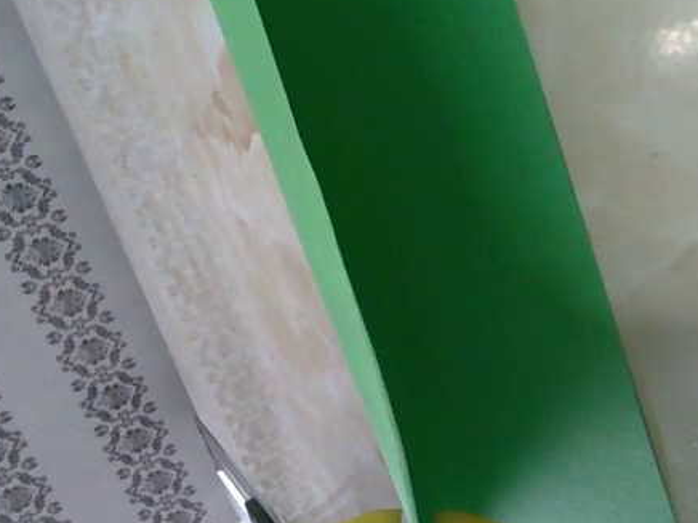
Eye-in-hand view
In this picture, how far from the camera is the point at (580, 459)?
a: 0.03 meters b: 0.01 meters c: 0.09 meters d: 0.05 meters
-> c
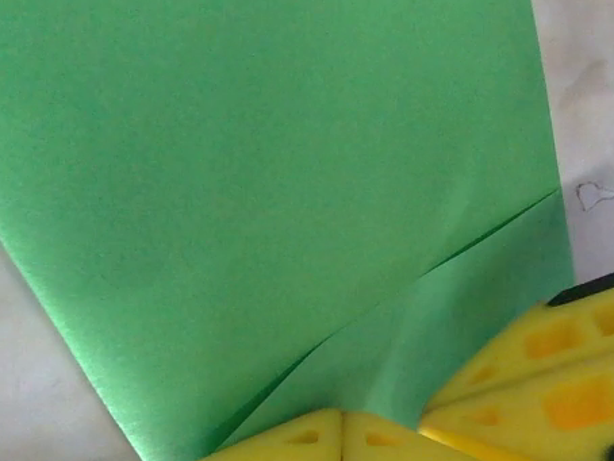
In this picture, how far from the camera is the point at (555, 260)?
a: 0.12 meters b: 0.19 meters
-> a
